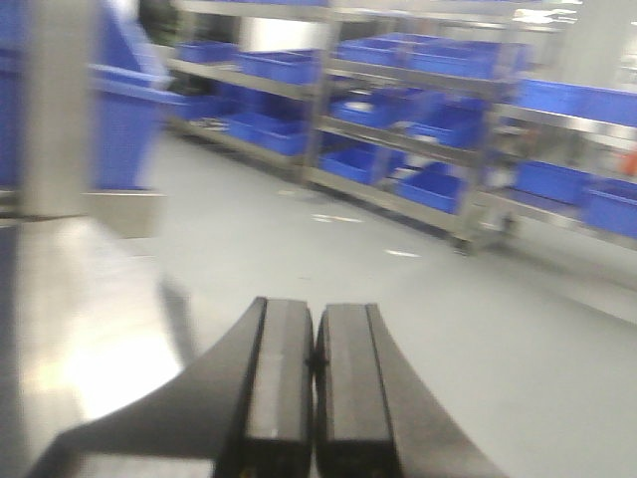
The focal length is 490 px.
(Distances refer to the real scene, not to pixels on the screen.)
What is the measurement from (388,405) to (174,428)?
33 mm

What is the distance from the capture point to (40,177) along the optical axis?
0.597 m

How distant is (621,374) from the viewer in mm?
1793

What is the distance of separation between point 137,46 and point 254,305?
852 millimetres

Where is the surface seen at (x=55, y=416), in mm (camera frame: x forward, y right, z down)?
(337, -171, 136)

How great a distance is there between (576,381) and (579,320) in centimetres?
45.5

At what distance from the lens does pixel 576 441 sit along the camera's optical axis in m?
1.483

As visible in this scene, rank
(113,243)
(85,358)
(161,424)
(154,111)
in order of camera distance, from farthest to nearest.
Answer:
1. (154,111)
2. (113,243)
3. (85,358)
4. (161,424)

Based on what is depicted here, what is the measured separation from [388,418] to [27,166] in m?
0.629

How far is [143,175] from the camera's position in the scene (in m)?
0.807

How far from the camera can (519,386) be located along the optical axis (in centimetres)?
168.3

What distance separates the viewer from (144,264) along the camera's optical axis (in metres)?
0.551

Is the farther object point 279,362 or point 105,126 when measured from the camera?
point 105,126

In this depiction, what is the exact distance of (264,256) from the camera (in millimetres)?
2328

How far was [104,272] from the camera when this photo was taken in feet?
1.692

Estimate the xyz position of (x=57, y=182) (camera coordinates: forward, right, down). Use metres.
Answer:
(0.608, -0.307, -0.042)

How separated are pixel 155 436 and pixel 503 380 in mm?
1865

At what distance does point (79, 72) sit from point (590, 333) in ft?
7.091

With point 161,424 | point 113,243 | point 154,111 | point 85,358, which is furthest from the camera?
point 154,111

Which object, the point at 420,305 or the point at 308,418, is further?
the point at 420,305

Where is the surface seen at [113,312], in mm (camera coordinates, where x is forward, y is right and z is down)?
(450, -176, 87)

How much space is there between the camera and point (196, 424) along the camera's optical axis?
6.7 cm

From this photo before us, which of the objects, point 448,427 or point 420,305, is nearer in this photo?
point 448,427
